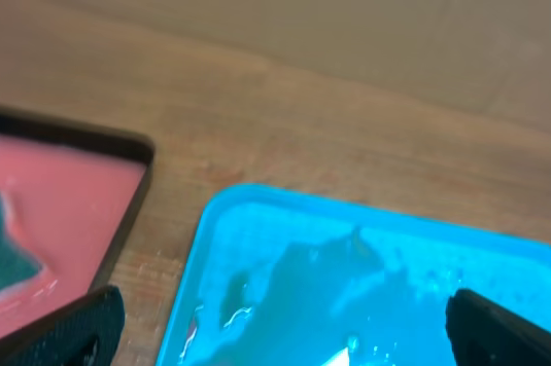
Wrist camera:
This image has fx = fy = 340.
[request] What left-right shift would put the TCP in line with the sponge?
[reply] 0.197 m to the left
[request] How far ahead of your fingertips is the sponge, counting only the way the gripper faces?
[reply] 0.111 m
